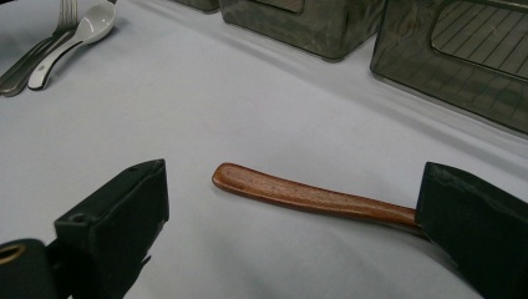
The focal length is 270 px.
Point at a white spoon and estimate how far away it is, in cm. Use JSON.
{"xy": [96, 24], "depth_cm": 29.6}
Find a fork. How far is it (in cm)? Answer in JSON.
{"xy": [14, 80], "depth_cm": 24.6}
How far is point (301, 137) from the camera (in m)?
0.170
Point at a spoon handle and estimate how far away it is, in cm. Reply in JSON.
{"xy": [37, 82], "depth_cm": 23.7}
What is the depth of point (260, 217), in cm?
13.8
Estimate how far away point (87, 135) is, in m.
0.194
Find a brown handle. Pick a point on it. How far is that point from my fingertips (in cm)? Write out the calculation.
Where the fingertips would meet: at (285, 165), depth ~ 11.2 cm
Brown handle: at (235, 178), depth ~ 14.8 cm
Forward = object depth - fingertip depth = 14.8 - 11.2 = 3.6 cm
Right of the fingertips ~ -2.4 cm
Down from the fingertips ~ 0.9 cm
Straight-line distance = sqrt(forward**2 + right**2 + down**2) = sqrt(3.6**2 + (-2.4)**2 + 0.9**2) = 4.4 cm
